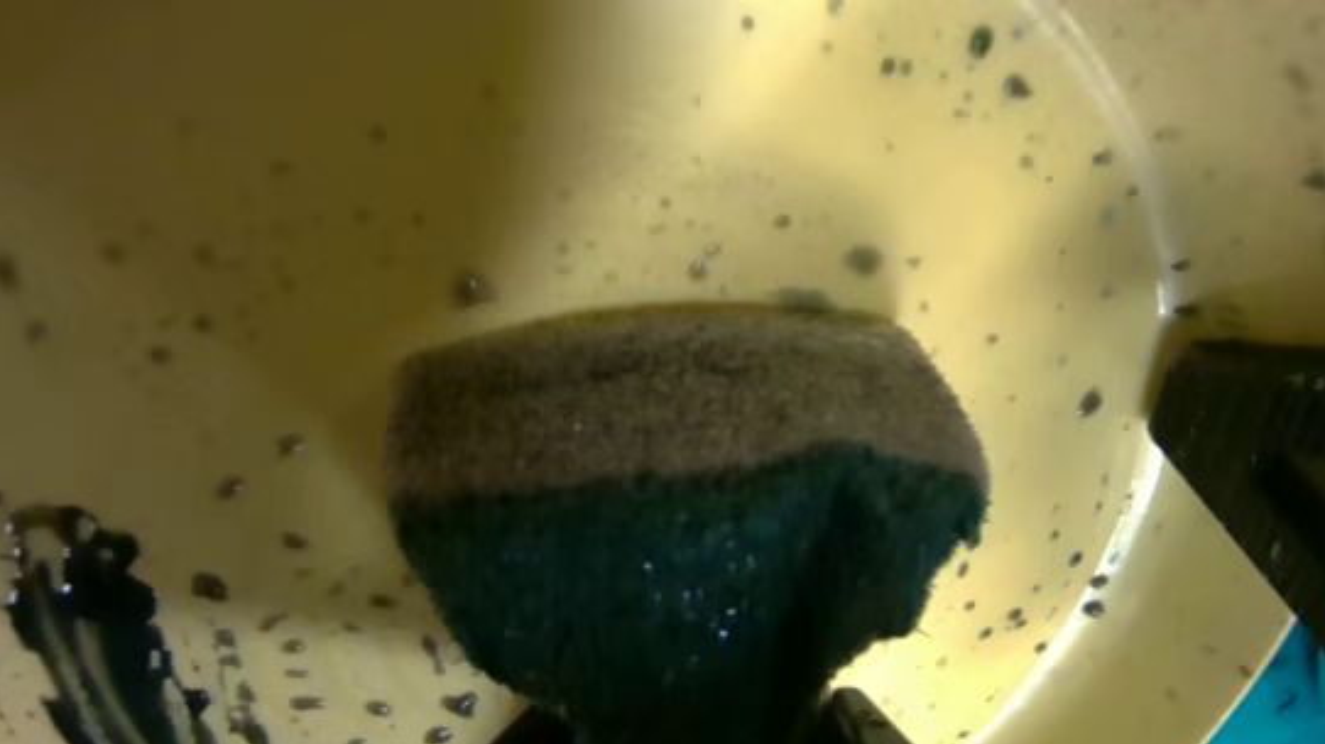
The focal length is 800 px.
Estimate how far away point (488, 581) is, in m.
0.063
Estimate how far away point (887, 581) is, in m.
0.069
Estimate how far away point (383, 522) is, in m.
0.085
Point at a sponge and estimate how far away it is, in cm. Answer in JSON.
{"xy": [686, 478], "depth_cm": 6.2}
